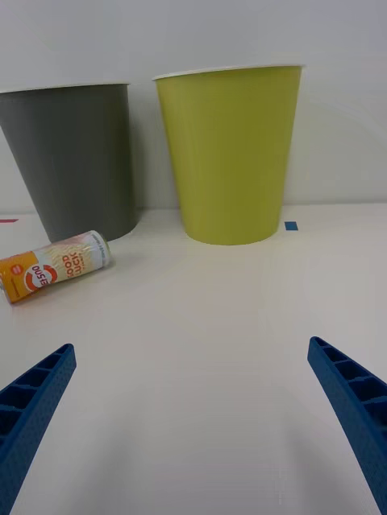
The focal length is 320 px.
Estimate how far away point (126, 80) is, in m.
0.526
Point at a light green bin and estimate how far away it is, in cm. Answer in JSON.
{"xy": [230, 153], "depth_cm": 40.0}
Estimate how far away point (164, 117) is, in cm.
42.9
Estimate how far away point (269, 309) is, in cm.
33.0
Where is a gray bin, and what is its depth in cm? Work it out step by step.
Location: (72, 156)
Opposite edges: (19, 170), (132, 159)
Apparent span = √((132 - 19)² + (170 - 159)²) = 114 px
Actual span ≈ 16.6 cm
Depth = focal length · actual span / apparent span = 320 · 16.6 / 114 = 46.6 cm
